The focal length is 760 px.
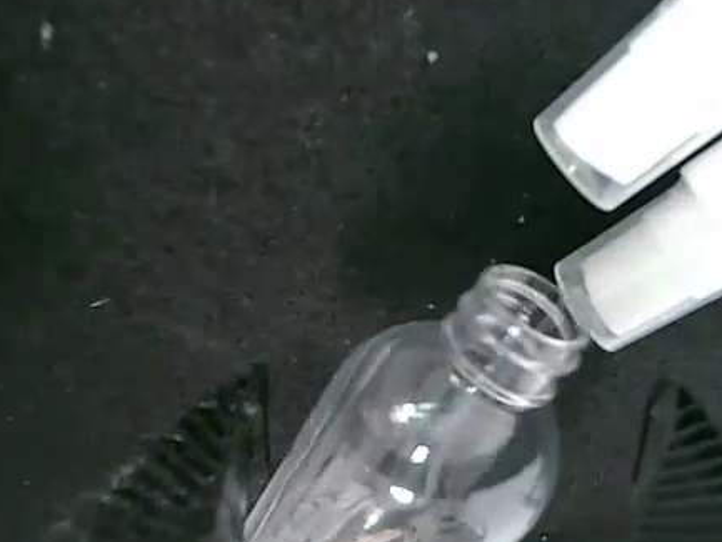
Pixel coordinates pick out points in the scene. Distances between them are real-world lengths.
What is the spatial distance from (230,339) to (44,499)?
0.065 meters

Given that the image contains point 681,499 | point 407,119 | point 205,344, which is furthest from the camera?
point 205,344

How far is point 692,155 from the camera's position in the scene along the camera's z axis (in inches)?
4.61

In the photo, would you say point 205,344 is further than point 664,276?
Yes

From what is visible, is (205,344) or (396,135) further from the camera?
(205,344)

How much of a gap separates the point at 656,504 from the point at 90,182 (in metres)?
0.094

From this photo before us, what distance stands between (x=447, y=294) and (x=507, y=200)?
0.021 m

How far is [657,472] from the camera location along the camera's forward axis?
10.0 cm

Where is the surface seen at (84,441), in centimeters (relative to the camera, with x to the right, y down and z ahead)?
(-5.7, 3.5, 15.5)

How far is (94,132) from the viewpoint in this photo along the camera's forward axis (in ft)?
0.381

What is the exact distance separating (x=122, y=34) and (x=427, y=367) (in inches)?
2.58

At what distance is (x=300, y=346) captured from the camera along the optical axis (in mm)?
140

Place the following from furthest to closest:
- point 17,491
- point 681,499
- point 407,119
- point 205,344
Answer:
point 17,491 → point 205,344 → point 407,119 → point 681,499

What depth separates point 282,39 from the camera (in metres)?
0.108

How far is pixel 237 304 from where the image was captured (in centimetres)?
13.4

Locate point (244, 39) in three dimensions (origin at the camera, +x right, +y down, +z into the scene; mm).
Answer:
(-16, -33, 108)

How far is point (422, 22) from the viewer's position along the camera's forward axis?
0.107 m

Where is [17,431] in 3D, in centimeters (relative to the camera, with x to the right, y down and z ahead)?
(-7.0, 3.3, 15.4)

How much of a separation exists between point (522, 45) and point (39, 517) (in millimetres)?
142

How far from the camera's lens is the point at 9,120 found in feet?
0.377

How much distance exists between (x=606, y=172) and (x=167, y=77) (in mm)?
65

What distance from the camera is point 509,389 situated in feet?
0.375

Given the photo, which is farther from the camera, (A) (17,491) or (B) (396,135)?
(A) (17,491)
